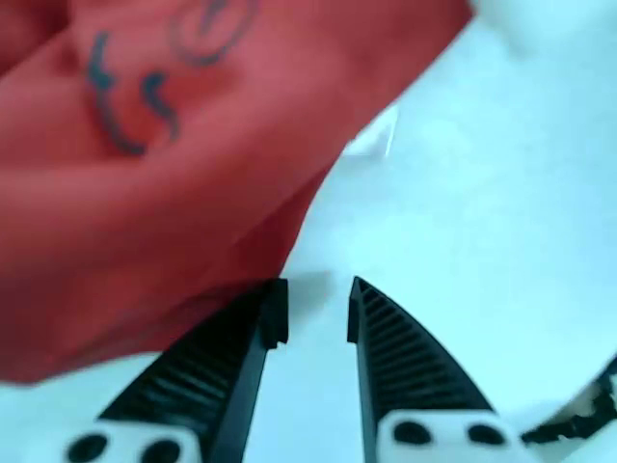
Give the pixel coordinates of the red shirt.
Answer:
[174, 164]

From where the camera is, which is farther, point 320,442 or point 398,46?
point 320,442

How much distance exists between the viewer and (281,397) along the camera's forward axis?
0.511 ft

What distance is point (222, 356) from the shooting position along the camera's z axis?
0.098 metres

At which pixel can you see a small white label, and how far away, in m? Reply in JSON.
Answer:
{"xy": [371, 141], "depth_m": 0.117}

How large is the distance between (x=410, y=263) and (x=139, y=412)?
8.9 centimetres

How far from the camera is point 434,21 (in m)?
0.107

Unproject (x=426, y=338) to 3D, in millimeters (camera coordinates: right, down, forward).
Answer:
(28, 26, 104)

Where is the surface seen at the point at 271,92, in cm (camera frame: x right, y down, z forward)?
(-0.9, -3.3, 10.5)

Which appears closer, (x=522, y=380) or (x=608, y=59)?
(x=608, y=59)

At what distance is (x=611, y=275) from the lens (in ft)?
0.495

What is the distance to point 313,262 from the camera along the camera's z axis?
133 mm

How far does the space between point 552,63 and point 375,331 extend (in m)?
0.083

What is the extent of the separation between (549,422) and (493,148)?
139mm

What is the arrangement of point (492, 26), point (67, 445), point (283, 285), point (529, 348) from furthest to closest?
1. point (529, 348)
2. point (283, 285)
3. point (492, 26)
4. point (67, 445)

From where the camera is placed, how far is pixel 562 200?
0.438 ft

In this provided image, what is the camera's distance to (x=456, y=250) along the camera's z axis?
139 mm

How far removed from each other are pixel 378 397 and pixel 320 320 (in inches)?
2.29

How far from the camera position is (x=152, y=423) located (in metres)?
0.079
